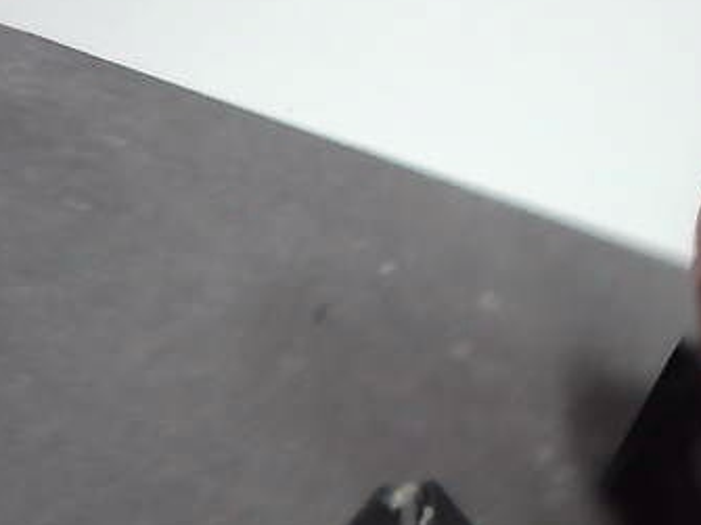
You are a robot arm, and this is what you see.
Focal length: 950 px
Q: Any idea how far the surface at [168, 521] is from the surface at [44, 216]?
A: 8.3 inches
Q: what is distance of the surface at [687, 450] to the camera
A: 14.1 inches
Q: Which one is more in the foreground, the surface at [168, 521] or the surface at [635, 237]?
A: The surface at [168, 521]
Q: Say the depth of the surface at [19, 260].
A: 17.0 inches
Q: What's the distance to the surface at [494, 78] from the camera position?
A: 27.9 inches
